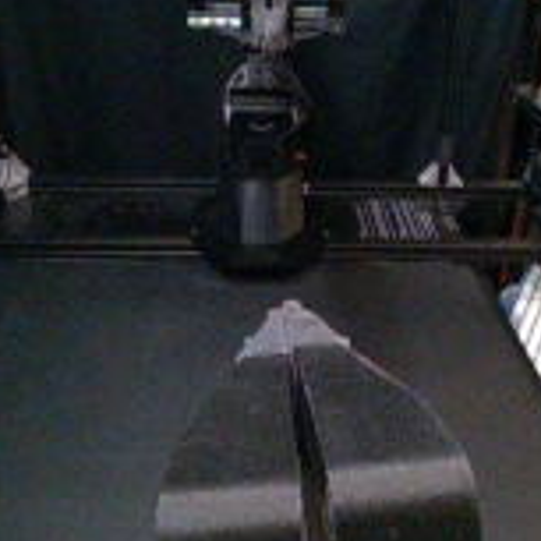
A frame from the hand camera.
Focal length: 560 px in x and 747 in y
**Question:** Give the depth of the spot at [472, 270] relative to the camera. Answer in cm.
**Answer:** 76.9 cm or so.

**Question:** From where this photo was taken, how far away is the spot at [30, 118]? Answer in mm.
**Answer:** The depth is 922 mm.

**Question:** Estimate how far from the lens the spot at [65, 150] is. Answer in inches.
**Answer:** It's about 37.5 in away.

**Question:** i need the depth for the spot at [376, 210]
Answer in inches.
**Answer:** I'd say 34.5 in.

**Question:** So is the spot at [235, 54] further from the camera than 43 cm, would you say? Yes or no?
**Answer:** yes

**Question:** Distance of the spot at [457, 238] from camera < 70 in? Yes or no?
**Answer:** yes

